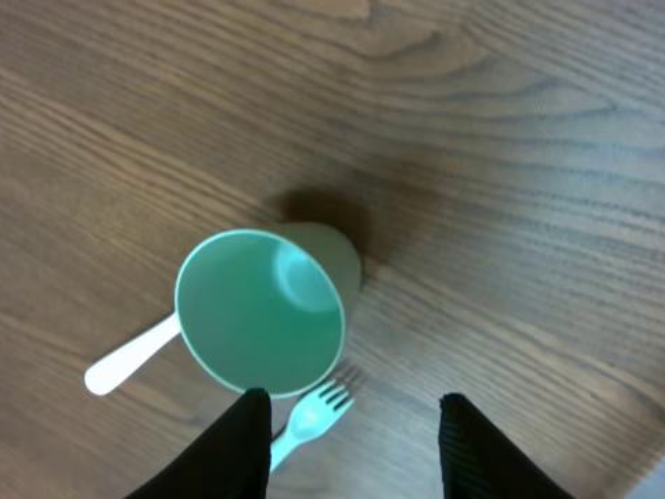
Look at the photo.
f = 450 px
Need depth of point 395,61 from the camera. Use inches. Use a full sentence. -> The camera depth at point 395,61 is 9.2 inches.
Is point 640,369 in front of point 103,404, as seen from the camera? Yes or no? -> yes
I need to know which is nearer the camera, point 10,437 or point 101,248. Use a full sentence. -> Of point 10,437 and point 101,248, the one in front from the camera's view is point 101,248.
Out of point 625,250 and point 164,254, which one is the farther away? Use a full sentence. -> Comparing point 164,254 and point 625,250, the more distant object is point 164,254.
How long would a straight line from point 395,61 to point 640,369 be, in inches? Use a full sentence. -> Measured point to point, point 395,61 and point 640,369 are 8.3 inches apart.
